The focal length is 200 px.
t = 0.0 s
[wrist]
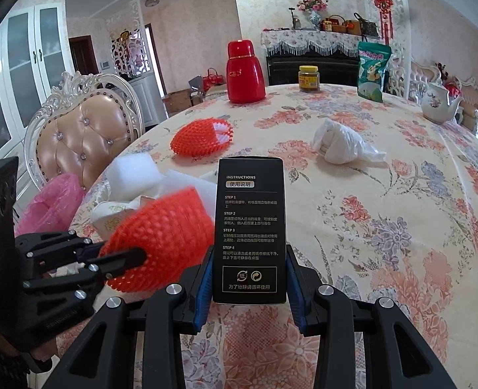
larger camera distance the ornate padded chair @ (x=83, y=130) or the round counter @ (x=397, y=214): The ornate padded chair
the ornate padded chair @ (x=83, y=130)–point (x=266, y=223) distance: 76.8 cm
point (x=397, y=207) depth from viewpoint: 21.6 cm
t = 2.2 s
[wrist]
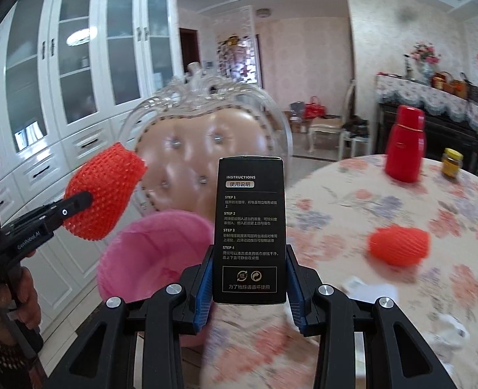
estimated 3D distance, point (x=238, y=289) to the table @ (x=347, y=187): 49.9 cm
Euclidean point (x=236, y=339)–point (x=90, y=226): 22.5 cm
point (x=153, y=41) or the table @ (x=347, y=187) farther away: Point (x=153, y=41)
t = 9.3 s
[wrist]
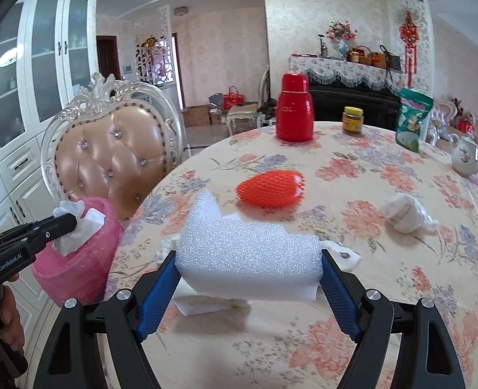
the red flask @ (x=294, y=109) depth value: 60.7 cm
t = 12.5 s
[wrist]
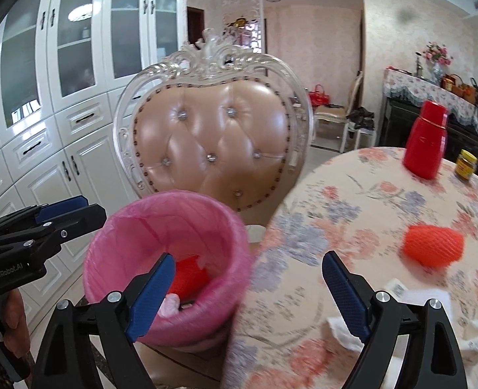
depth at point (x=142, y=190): 54.6 cm
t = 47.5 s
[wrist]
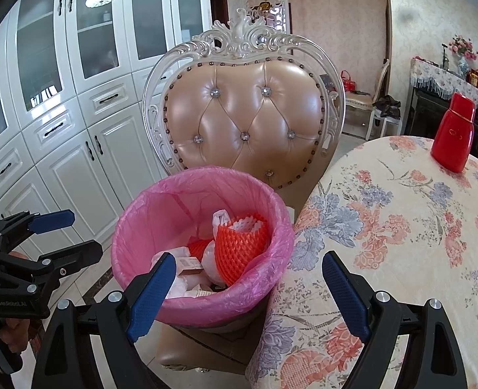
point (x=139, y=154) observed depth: 125.4 cm
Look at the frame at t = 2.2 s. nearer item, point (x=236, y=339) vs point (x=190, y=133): Point (x=236, y=339)
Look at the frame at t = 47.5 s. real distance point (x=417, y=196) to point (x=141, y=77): 145.6 cm
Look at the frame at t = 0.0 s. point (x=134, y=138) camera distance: 67.8 cm
